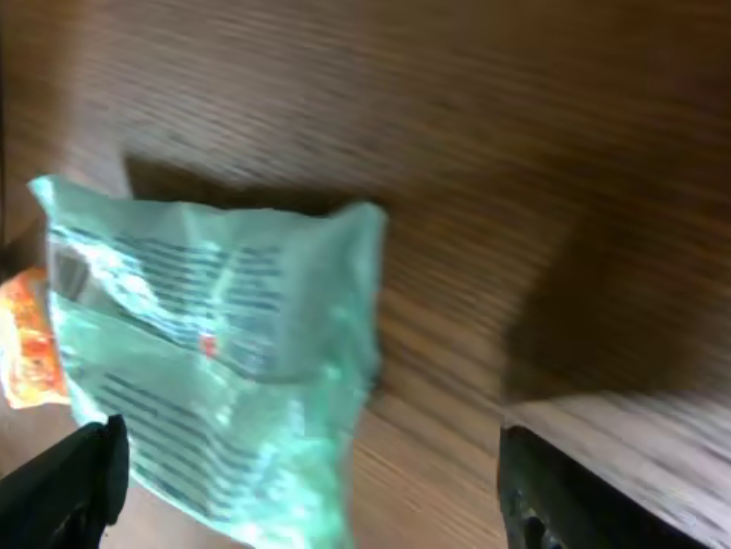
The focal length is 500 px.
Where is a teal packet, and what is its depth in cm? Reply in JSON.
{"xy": [214, 302], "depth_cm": 11.7}
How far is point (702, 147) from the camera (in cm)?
7.3
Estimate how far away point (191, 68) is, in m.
0.126
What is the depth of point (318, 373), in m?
0.112
